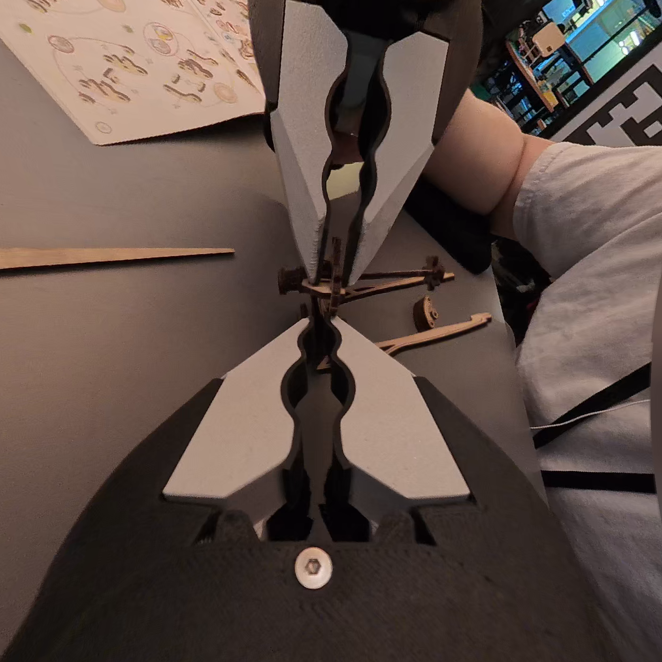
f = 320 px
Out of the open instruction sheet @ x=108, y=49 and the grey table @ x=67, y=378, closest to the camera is the grey table.
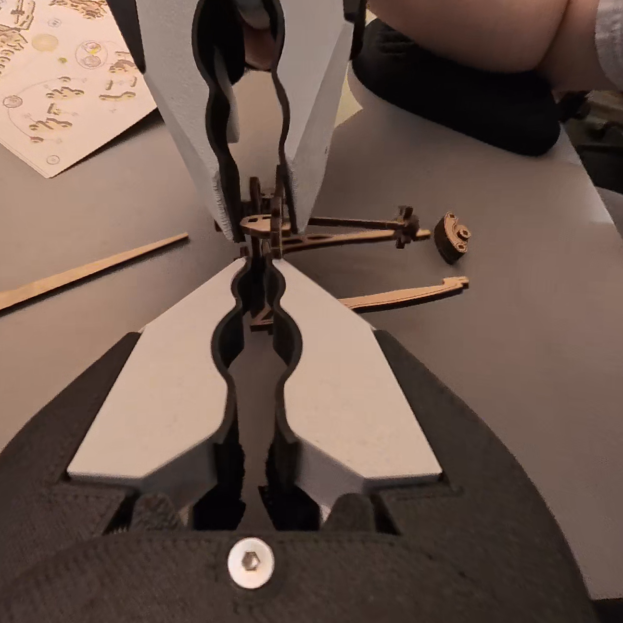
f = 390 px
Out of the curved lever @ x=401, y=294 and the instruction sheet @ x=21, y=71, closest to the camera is the curved lever.
